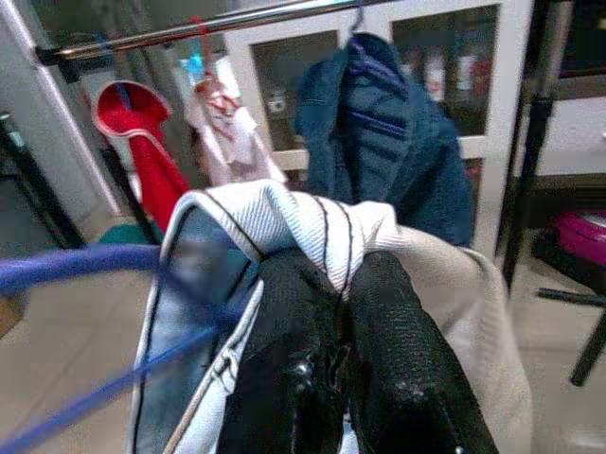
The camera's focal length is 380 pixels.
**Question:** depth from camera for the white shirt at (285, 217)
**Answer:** Somewhere near 8.9 centimeters.

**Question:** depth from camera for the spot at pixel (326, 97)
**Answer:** Somewhere near 52.8 centimeters.

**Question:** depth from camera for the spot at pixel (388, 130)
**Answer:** Somewhere near 51.1 centimeters.

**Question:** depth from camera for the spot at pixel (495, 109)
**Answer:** Somewhere near 89.3 centimeters.

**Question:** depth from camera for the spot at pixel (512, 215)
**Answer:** Somewhere near 61.8 centimeters.

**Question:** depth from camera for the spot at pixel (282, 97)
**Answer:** Somewhere near 100.3 centimeters.

